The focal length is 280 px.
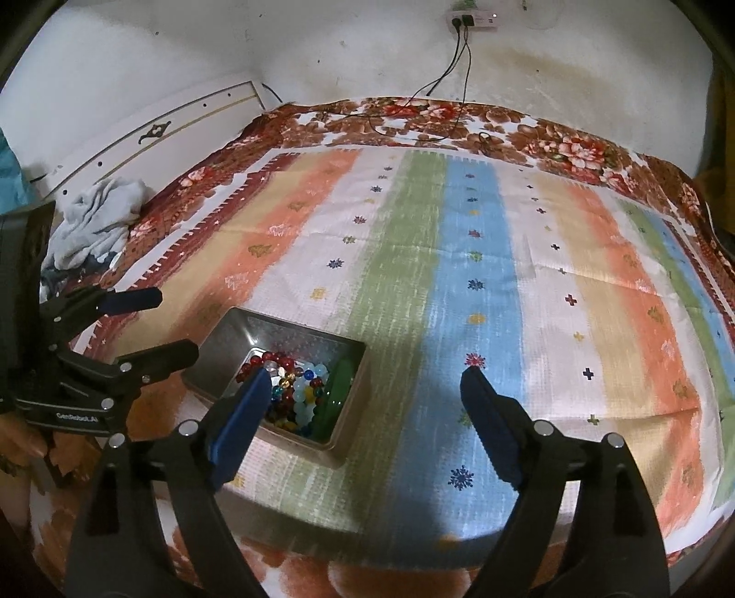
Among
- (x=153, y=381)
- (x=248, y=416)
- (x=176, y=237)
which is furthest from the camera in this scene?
(x=176, y=237)

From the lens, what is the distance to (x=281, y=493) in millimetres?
192

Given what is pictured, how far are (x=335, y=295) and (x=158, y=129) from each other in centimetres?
94.8

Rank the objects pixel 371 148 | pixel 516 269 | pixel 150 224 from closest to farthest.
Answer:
1. pixel 516 269
2. pixel 150 224
3. pixel 371 148

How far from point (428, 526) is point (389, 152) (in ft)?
2.497

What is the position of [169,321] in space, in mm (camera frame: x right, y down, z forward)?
(-279, 34, 326)

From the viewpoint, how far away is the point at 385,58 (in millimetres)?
819

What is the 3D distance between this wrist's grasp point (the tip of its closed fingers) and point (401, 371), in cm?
15.3

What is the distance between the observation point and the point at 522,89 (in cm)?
71.8

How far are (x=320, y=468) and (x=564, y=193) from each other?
72.0 cm

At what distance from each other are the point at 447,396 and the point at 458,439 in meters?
0.044

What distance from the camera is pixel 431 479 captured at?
195 millimetres

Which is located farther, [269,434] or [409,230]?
[409,230]

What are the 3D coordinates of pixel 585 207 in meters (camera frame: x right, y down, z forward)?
(0.498, -0.206, 0.480)

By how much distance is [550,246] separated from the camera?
0.390 metres

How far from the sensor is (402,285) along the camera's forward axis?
355 mm

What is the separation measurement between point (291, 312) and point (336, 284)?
6.9 cm

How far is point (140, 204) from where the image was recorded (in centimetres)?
54.3

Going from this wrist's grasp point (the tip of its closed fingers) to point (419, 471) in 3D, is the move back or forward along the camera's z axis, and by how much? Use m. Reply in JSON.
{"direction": "forward", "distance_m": 0.072}

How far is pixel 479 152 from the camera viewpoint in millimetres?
677

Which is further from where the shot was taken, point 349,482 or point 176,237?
point 176,237

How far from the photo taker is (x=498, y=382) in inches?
9.92

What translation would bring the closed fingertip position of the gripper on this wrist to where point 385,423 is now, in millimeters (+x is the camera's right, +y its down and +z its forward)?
(15, 76, 106)

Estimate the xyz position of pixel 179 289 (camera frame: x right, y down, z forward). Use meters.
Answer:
(-0.293, -0.014, 0.371)

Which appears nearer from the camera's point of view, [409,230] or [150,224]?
[409,230]

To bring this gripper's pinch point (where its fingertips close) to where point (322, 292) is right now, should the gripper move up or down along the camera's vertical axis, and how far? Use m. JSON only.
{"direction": "up", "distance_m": 0.043}

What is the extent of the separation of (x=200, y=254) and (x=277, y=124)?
0.761m
